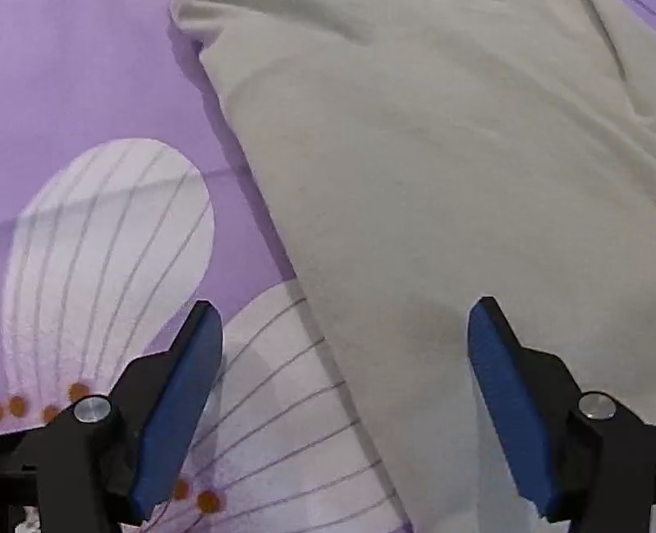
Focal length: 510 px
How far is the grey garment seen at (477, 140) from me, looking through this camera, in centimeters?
17.0 centimeters

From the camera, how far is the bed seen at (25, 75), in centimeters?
15.7 centimeters

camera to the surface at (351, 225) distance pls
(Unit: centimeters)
14.2 centimeters

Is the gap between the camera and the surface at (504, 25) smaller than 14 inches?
yes

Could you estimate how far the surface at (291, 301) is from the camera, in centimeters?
14.0 centimeters

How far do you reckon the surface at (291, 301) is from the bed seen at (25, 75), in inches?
5.2 inches

